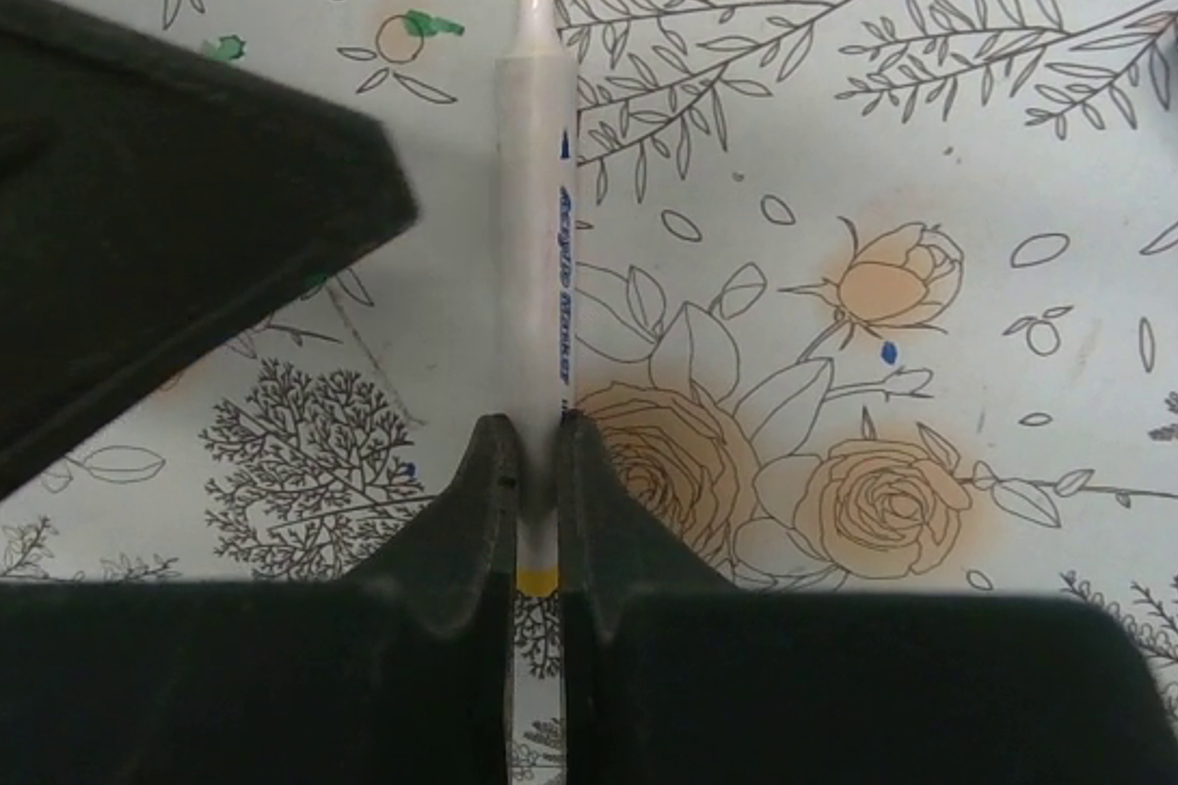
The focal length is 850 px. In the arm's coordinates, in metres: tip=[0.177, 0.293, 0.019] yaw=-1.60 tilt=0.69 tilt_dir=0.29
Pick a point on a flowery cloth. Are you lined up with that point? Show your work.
Flowery cloth: at (898, 61)
Where the gripper would land if lowered straight down: (552, 428)
Error right in the picture ≈ 0.054 m
Error up in the picture ≈ 0.063 m
Picture right, in the arm's axes = (cos(yaw), sin(yaw)) = (cos(-1.60), sin(-1.60)) = (-0.029, -1.000)
Picture up, in the arm's axes = (-sin(yaw), cos(yaw)) = (1.000, -0.029)
Move = error right * picture right + error up * picture up = 0.054 * (-0.029, -1.000) + 0.063 * (1.000, -0.029) = (0.061, -0.056) m
Target = tip + move = (0.177, 0.293) + (0.061, -0.056) = (0.238, 0.237) m
Length of the move = sqrt(0.061^2 + (-0.056)^2) = 0.083 m
Lined up (within 0.02 m)? 0.083 >= 0.02, so no
